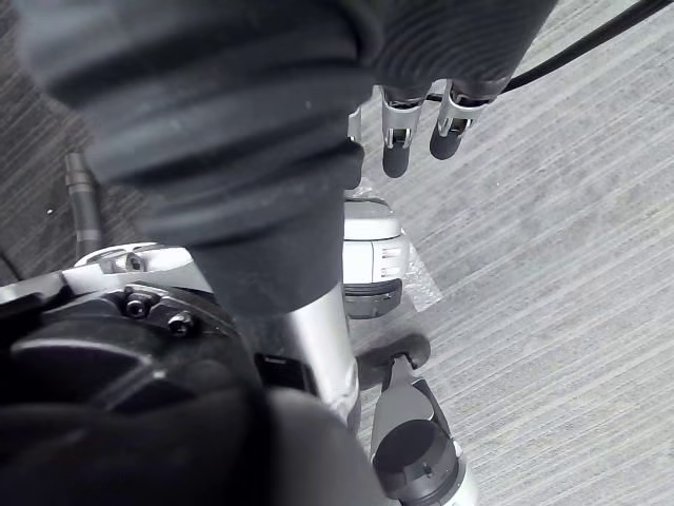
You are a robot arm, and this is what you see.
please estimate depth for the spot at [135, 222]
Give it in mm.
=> 653 mm.
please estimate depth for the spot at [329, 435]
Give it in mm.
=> 60 mm.
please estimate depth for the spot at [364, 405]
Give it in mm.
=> 658 mm.
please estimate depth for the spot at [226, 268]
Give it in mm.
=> 60 mm.
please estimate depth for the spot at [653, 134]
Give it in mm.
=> 532 mm.
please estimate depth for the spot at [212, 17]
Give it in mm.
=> 48 mm.
